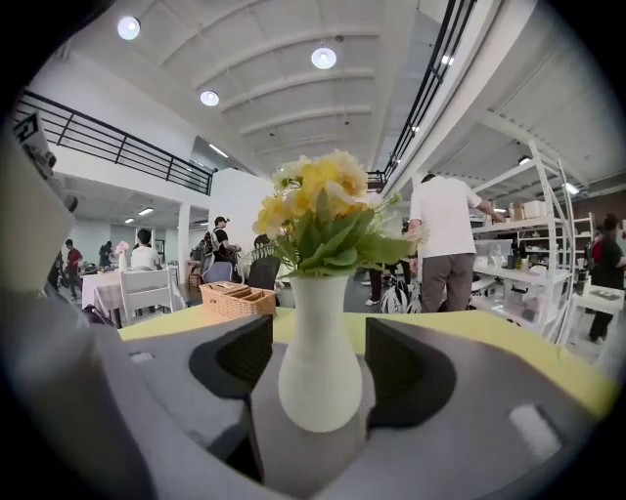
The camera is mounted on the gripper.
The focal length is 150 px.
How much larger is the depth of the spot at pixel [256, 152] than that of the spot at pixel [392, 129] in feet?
5.3
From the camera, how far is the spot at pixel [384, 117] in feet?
9.9
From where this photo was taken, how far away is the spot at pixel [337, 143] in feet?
15.8
